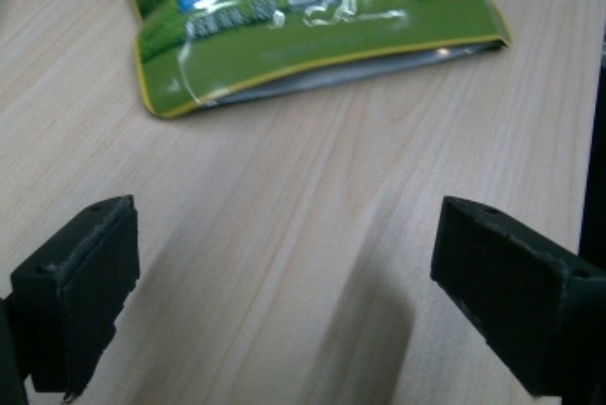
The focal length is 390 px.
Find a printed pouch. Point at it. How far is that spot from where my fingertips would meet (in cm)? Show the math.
Where the fingertips would meet: pixel (285, 218), depth ≈ 11.4 cm
Printed pouch: pixel (242, 39), depth ≈ 12.9 cm
Ahead = object depth − fingertip depth = 12.9 − 11.4 = 1.5 cm
Right of the fingertips ≈ -1.3 cm
Down from the fingertips ≈ -5.9 cm
Straight-line distance = √(ahead² + right² + down²) = √(1.5² + (-1.3)² + (-5.9)²) = 6.2 cm
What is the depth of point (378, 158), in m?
0.13
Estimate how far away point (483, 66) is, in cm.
15.2
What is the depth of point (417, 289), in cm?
11.4
